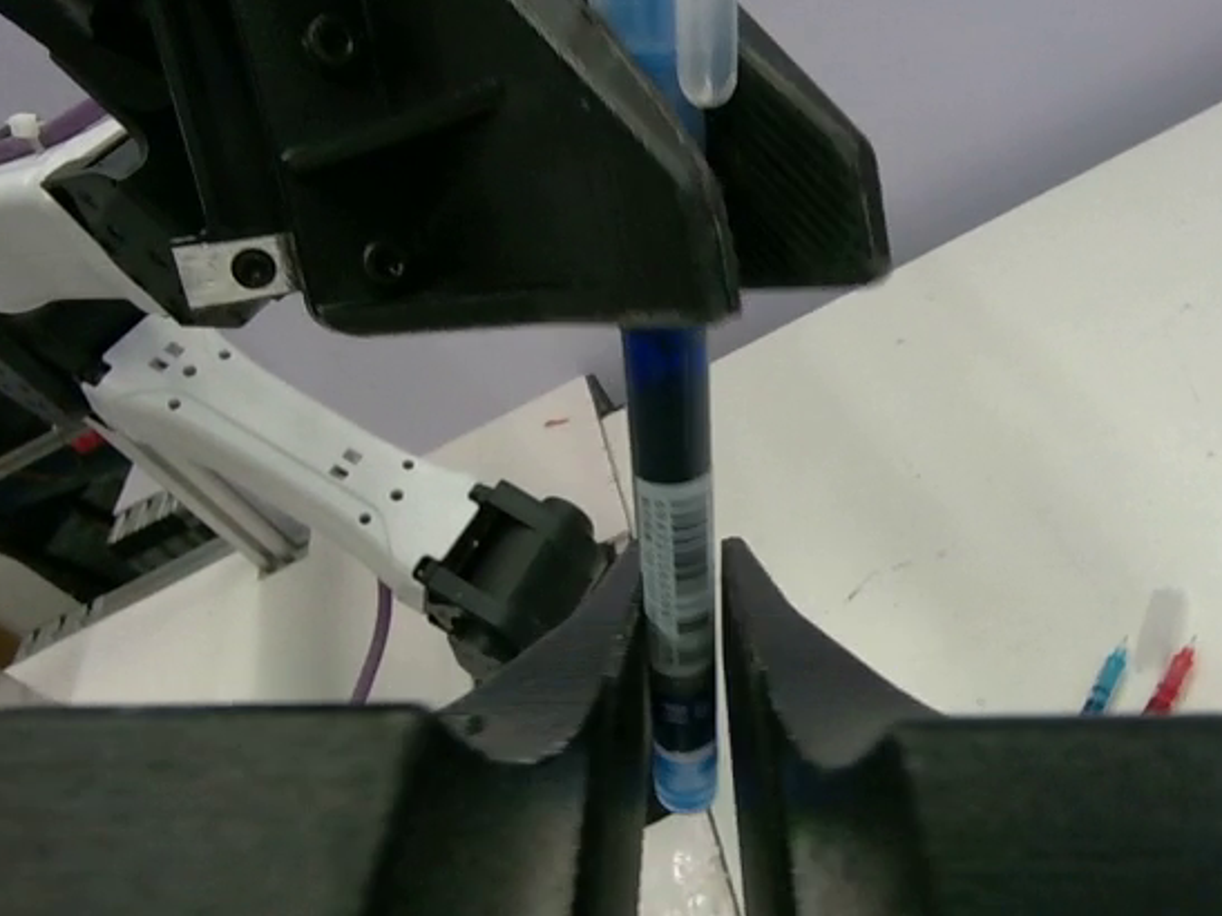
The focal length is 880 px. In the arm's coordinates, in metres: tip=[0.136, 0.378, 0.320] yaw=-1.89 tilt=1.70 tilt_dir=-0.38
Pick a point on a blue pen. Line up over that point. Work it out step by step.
Blue pen: pixel (1113, 666)
Where the gripper would land: (688, 539)
Error right in the image ≈ 0.087 m
Error up in the image ≈ 0.134 m, after correcting for the viewing angle (in raw pixels, the point is below the landing spot)
Image right, in the arm's axes = (cos(yaw), sin(yaw)) = (cos(-1.89), sin(-1.89)) = (-0.314, -0.949)
Image up, in the arm's axes = (-sin(yaw), cos(yaw)) = (0.949, -0.314)
Move = error right * image right + error up * image up = 0.087 * (-0.314, -0.949) + 0.134 * (0.949, -0.314) = (0.100, -0.125) m
New position = tip + move = (0.136, 0.378) + (0.100, -0.125) = (0.236, 0.253) m
Distance to move = sqrt(0.100^2 + (-0.125)^2) = 0.160 m
Lined up before moving (within 0.02 m)? 0.160 >= 0.02, so no
